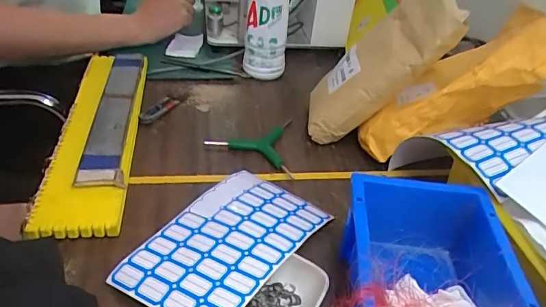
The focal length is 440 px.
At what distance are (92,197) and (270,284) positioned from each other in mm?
198

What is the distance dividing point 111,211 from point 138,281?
9.2 centimetres

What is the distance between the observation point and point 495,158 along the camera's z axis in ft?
1.32

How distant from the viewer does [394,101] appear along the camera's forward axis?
524 mm

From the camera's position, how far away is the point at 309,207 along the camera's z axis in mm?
458

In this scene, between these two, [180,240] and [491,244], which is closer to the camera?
[491,244]

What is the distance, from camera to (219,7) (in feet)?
2.72

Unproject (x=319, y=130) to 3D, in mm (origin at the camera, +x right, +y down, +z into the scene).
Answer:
(59, -29, 547)

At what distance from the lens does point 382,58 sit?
1.650ft

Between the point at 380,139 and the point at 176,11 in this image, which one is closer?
the point at 380,139

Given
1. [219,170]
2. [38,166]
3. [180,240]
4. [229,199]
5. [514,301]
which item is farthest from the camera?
[38,166]

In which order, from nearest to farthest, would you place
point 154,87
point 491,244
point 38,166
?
1. point 491,244
2. point 154,87
3. point 38,166

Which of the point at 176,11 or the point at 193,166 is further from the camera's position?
the point at 176,11

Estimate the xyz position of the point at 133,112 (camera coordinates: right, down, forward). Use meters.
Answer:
(-0.176, -0.052, 0.550)

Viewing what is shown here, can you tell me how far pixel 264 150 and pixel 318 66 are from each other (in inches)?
10.74

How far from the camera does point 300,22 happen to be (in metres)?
0.83

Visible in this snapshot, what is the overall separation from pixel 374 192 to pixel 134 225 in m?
0.23

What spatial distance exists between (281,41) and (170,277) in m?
0.42

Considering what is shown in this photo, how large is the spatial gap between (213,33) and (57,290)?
0.57 metres

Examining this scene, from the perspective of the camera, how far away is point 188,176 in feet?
1.59

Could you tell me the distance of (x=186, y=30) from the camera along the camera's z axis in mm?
793

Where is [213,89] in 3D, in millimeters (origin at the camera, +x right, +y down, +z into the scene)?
(-90, -96, 654)

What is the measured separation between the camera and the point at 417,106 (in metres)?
0.49
